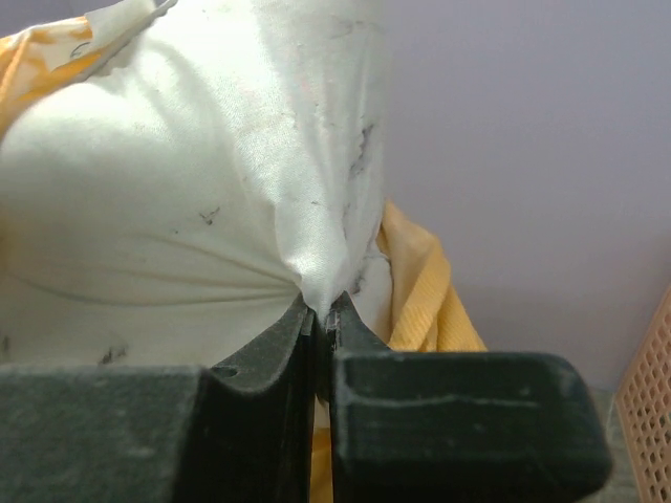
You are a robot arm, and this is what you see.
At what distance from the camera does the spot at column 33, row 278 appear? ~6.1 in
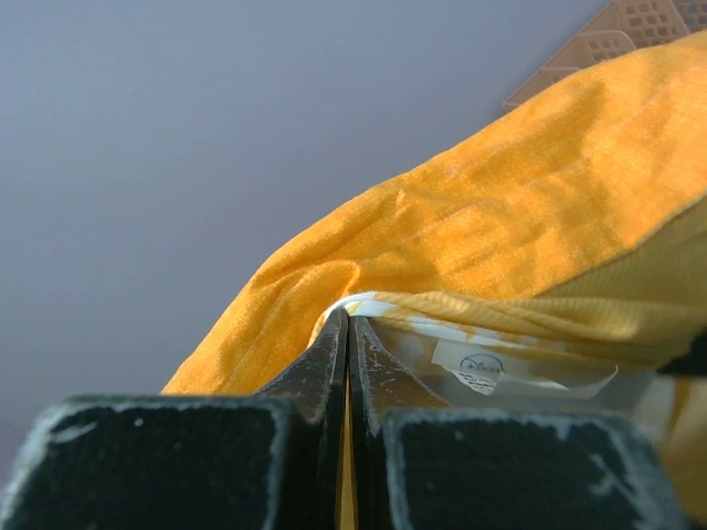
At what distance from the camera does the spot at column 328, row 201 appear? ~24.5 in
